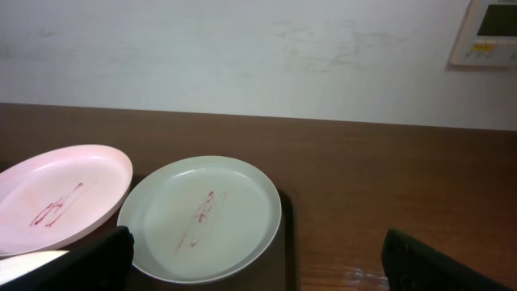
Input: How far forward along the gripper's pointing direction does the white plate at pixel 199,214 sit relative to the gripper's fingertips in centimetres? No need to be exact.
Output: 19
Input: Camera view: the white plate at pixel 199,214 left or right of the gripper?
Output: left
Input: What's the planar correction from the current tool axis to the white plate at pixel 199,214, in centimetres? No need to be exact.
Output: left by 7, down by 14
